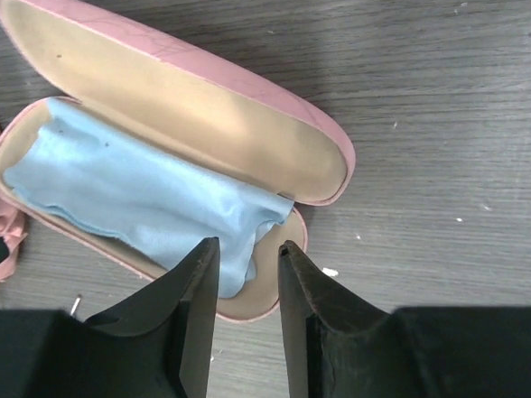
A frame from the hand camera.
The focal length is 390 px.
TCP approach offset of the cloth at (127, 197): 4 cm
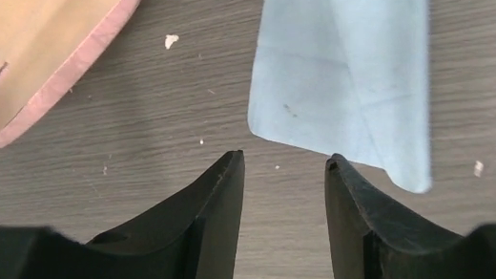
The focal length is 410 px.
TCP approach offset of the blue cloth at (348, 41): 8 cm
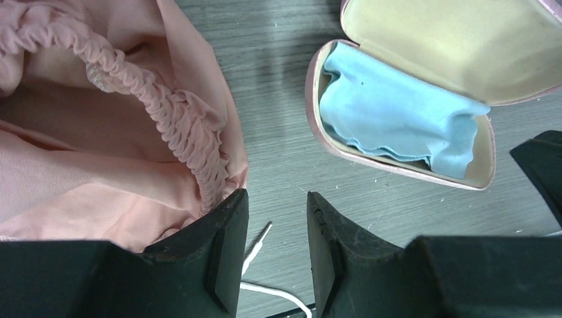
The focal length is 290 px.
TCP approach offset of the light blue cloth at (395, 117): 5 cm
